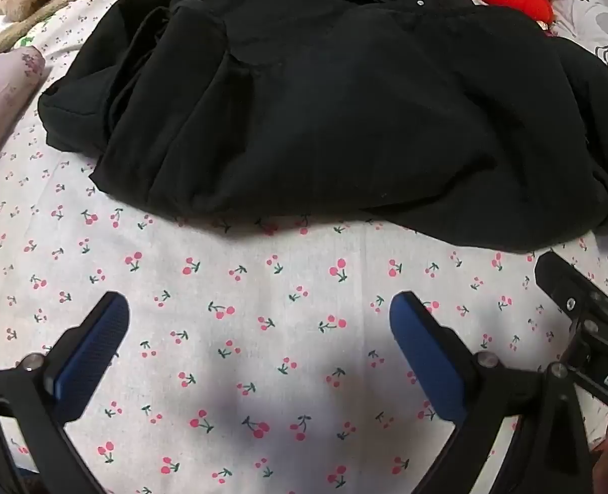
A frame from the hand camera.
(1) between the surface at (400, 331) and the surface at (294, 267) which is further from camera
Reply in plain English.
Solution: That's the surface at (294, 267).
(2) Depth of the cherry-print bedsheet at pixel (270, 344) from the viewer? Reply in plain English.
Solution: Depth: 18 cm.
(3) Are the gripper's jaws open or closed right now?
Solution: The gripper is open.
(4) Given 42 cm, is the surface at (397, 401) nearer the camera than that? Return a boolean.
Solution: True
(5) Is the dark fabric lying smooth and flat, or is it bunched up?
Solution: It is loosely bunched, with visible folds and creases.
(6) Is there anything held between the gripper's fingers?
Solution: No, nothing.
